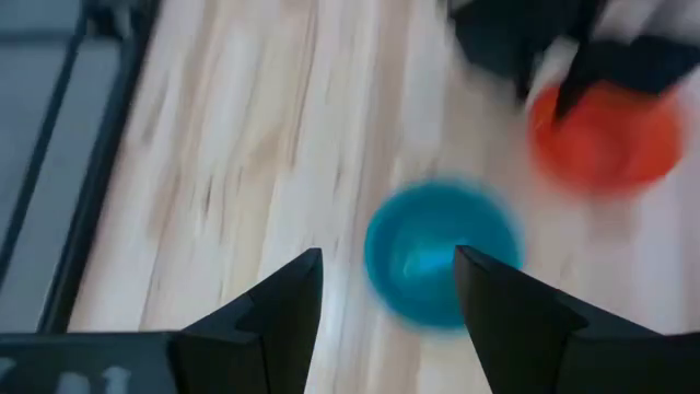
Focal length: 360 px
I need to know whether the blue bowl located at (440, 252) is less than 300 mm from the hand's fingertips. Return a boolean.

True

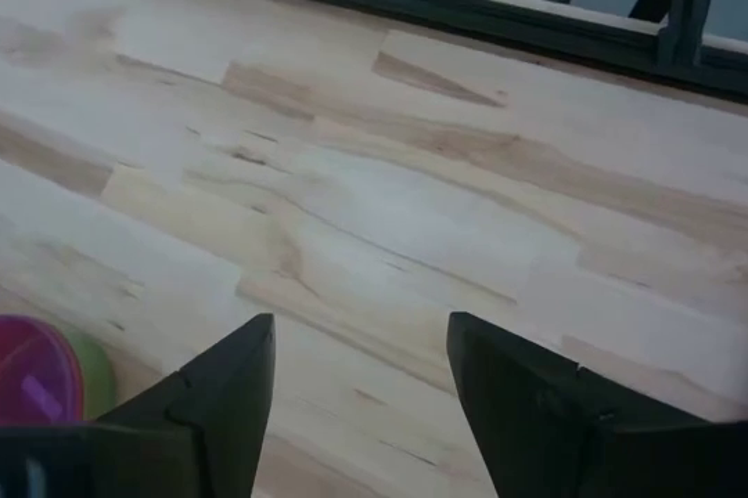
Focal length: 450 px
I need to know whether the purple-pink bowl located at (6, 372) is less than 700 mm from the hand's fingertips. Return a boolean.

True

